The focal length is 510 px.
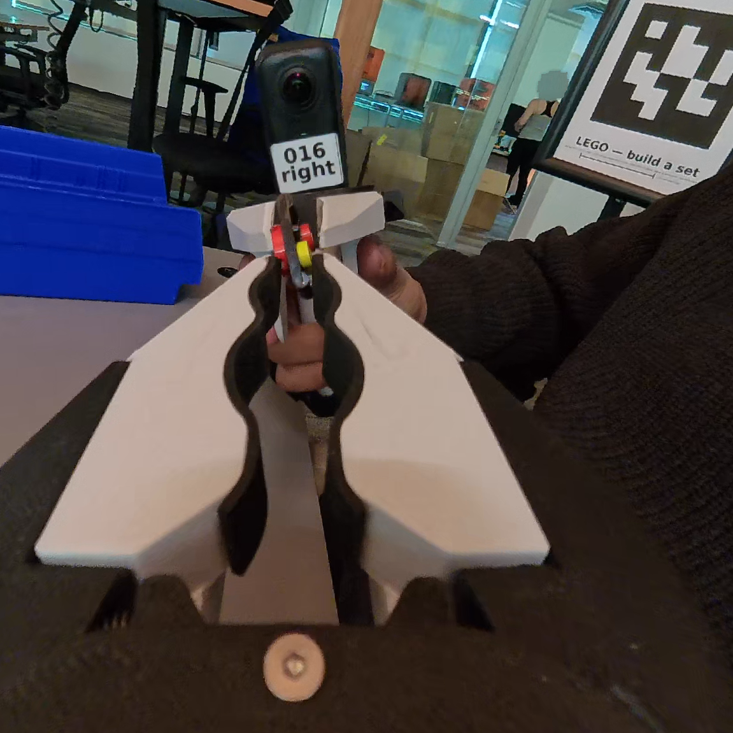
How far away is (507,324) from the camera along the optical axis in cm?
40.1

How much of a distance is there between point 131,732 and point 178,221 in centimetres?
43.5

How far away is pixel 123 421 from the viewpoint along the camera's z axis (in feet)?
0.262

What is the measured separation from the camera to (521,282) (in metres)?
0.411

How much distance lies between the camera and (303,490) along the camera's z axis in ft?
1.099

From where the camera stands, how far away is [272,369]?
0.286 m

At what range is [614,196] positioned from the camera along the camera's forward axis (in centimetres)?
77.0

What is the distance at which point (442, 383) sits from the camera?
0.310 feet

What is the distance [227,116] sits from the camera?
2056 mm

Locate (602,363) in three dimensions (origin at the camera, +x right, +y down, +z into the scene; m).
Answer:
(0.122, -0.005, 0.294)

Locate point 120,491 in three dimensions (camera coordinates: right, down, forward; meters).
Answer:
(-0.035, 0.017, 0.070)

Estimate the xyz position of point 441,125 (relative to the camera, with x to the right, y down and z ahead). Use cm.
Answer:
(61.1, -213.8, 439.3)

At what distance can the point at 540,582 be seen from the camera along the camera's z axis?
68mm
